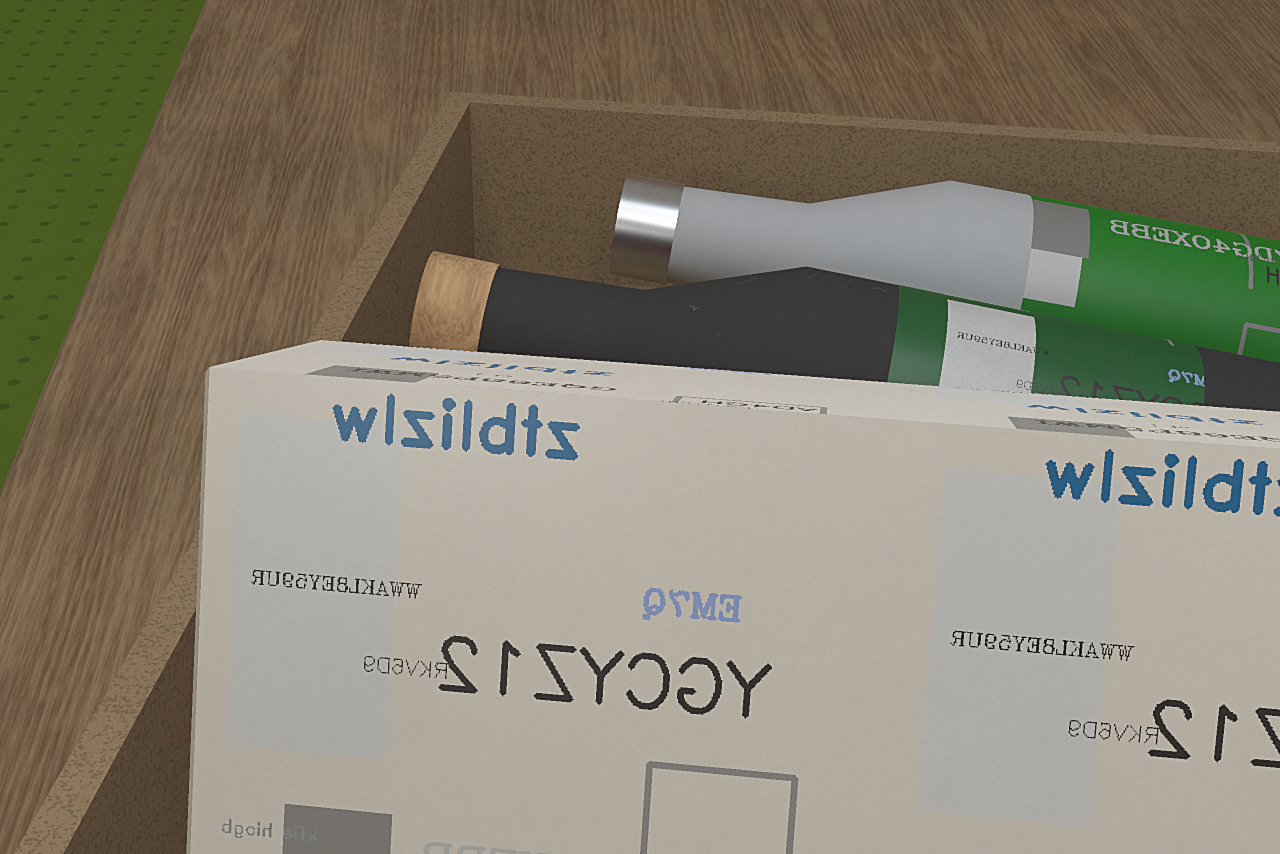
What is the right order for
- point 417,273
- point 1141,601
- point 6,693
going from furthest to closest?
1. point 417,273
2. point 6,693
3. point 1141,601

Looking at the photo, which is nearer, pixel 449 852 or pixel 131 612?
pixel 449 852

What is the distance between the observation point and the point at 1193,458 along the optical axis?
0.798ft

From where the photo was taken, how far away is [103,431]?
0.612 m

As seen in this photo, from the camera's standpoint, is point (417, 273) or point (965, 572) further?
point (417, 273)

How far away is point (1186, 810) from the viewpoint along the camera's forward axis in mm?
248

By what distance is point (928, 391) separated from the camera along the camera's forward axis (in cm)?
28.9

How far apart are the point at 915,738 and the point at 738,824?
2.6 cm

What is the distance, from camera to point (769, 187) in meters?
0.655

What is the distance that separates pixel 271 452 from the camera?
25.6cm

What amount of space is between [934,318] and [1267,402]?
0.082m

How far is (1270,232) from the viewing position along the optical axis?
641 mm

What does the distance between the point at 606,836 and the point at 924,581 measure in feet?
0.177

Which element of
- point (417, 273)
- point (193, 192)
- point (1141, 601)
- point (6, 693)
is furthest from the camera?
point (193, 192)

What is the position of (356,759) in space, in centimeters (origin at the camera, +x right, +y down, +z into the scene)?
(-3.8, 4.4, 25.9)

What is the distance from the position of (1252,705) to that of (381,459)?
0.379 feet

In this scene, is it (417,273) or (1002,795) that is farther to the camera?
(417,273)

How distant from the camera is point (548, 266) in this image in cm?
68.0

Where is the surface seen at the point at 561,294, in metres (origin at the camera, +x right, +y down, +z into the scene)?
(-0.019, -0.033, 0.483)

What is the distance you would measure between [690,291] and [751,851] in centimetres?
24.5

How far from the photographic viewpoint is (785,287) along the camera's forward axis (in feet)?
1.561

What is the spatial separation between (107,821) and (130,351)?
31.6 cm

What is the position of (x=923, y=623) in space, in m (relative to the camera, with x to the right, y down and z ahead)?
(0.036, 0.025, 0.249)
